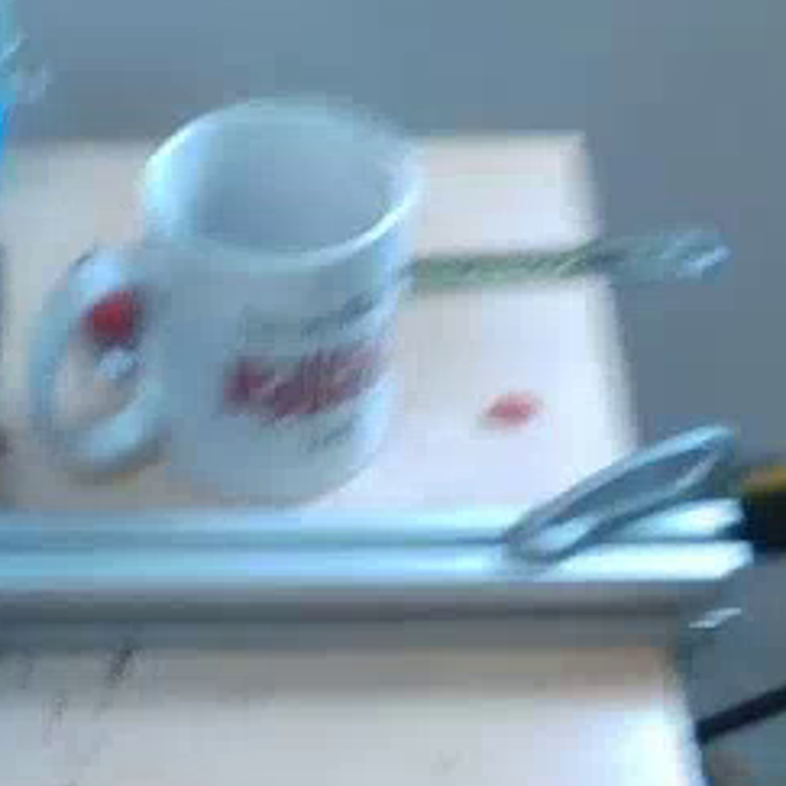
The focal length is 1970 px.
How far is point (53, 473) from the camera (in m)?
0.661
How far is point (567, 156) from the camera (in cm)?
78.4
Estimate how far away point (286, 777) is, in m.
0.570
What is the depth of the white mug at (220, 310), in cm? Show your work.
True span ≈ 12.3 cm
Opposite edges: (199, 483), (247, 104)
Span in pixels = sqrt((247 - 199)^2 + (483 - 104)^2) = 382 px
Depth = focal length * true span / span in pixels = 1970 * 12.3 / 382 = 63.4 cm
